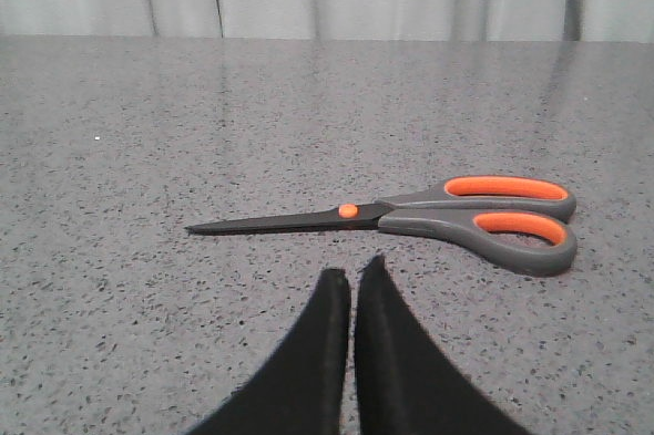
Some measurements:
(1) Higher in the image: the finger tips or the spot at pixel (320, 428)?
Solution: The finger tips are higher in the image.
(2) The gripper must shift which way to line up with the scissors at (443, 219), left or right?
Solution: Confirmed: right.
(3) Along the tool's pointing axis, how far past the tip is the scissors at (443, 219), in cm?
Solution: 14.5 centimeters along the approach axis.
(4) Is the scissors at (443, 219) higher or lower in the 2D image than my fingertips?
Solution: The scissors at (443, 219) is higher in the 2D image.
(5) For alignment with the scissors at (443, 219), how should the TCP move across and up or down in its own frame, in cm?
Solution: The gripper should go 4.6 centimeters right and 5.5 centimeters down.
